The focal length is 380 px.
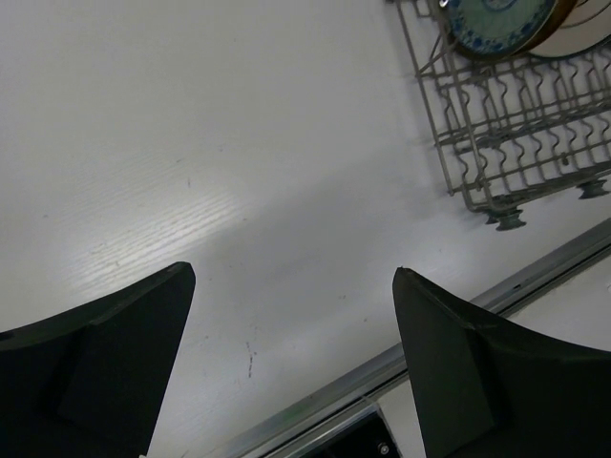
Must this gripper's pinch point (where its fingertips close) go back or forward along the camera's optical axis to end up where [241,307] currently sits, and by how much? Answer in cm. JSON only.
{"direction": "forward", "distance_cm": 25.8}

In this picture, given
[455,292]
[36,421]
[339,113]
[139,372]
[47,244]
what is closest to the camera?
[36,421]

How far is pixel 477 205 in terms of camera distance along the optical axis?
46.0 cm

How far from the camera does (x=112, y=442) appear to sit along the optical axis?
3.64 inches

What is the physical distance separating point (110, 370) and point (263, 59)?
39.3 centimetres

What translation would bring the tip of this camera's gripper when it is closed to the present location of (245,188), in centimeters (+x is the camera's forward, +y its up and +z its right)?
(25.6, 6.4, -5.8)

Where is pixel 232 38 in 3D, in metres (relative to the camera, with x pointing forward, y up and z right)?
(0.406, 0.211, -0.080)

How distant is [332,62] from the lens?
16.97 inches

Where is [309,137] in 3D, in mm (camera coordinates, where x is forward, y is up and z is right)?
(420, 106, 5)

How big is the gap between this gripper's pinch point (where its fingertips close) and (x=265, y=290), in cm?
27.1

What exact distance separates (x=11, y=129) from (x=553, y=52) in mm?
574

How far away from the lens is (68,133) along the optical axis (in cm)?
37.0

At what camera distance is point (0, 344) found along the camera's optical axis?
0.073 m

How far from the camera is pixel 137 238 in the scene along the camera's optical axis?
0.384m

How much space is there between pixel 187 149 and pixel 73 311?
325 millimetres

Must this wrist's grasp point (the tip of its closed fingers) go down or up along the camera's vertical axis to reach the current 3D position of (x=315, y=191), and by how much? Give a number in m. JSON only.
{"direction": "up", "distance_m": 0.063}

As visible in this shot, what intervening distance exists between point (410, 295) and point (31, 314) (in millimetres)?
388

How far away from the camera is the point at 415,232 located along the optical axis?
45.5 centimetres

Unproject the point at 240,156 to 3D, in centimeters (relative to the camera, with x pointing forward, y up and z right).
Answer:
(40.5, 8.2, -7.1)

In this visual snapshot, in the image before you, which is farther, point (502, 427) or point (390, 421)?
point (390, 421)

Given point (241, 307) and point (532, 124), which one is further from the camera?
point (532, 124)

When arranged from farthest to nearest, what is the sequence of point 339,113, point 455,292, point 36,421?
point 455,292
point 339,113
point 36,421

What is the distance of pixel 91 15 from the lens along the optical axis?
14.71 inches

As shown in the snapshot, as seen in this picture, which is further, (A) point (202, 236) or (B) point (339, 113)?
(B) point (339, 113)

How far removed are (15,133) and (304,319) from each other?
346 millimetres

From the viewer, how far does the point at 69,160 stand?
0.370 meters

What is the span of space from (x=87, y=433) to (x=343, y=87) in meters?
0.422
